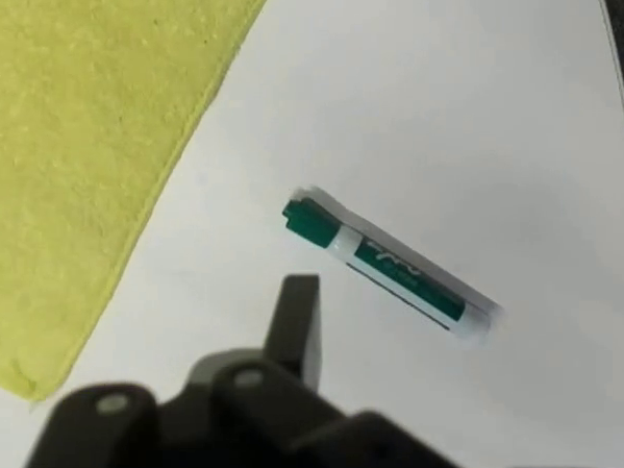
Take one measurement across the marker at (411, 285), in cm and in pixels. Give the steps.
Actual size ≈ 12.2 cm
Opposite edges: (286, 205), (484, 332)
Size in the image = √((484 − 286)² + (332 − 205)²) = 235 px
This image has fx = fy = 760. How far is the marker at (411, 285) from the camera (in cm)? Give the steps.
Distance = focal length × actual size / size in the image = 760 × 12.2 / 235 = 39.5 cm
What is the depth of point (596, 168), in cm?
37.5
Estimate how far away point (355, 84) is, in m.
0.366
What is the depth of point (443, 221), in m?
0.387
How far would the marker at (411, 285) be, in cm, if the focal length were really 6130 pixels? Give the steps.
Distance = focal length × actual size / size in the image = 6130 × 12.2 / 235 = 318.2 cm
